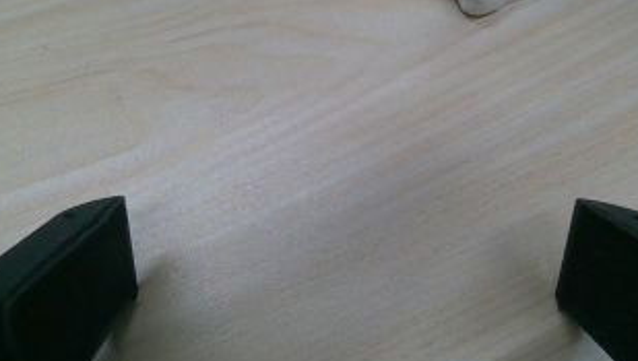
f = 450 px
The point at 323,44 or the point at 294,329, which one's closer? the point at 294,329
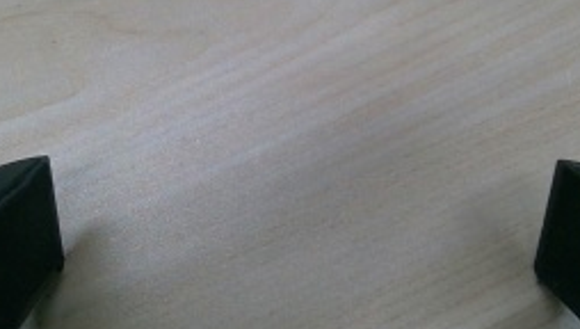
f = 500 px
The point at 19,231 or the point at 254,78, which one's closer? the point at 19,231
